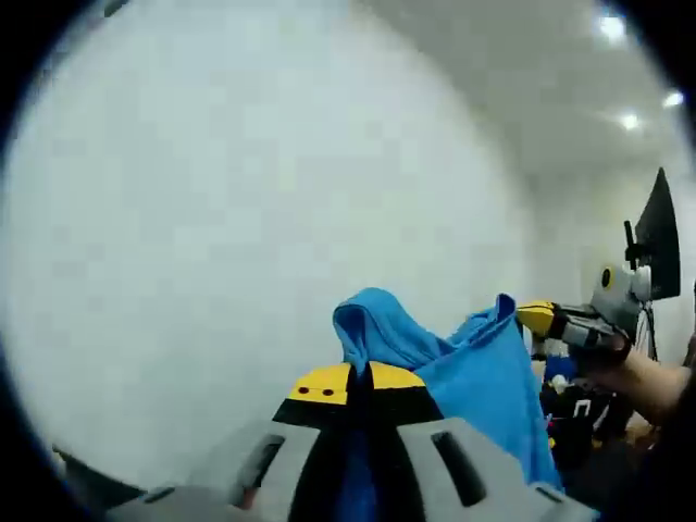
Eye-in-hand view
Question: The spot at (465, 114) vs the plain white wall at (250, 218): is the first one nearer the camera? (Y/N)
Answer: N

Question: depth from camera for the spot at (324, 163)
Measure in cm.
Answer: 37.9 cm

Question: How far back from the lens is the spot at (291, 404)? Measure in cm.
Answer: 7.1 cm

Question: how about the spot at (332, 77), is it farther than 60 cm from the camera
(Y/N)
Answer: N

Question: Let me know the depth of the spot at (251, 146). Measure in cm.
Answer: 30.0 cm

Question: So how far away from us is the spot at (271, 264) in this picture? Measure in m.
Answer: 0.311 m

